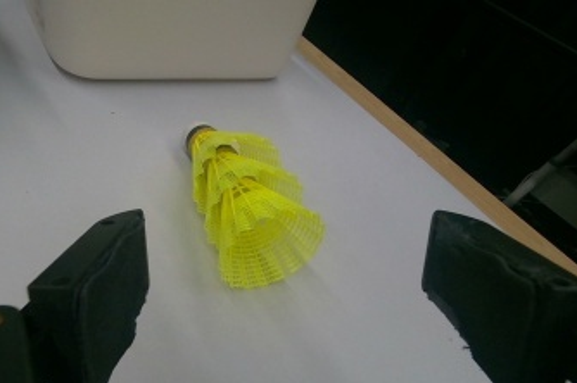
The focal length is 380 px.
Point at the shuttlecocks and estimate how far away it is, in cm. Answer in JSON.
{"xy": [254, 214], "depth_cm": 20.3}
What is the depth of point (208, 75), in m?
0.364
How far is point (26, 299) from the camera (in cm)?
17.9
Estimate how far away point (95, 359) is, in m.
0.067
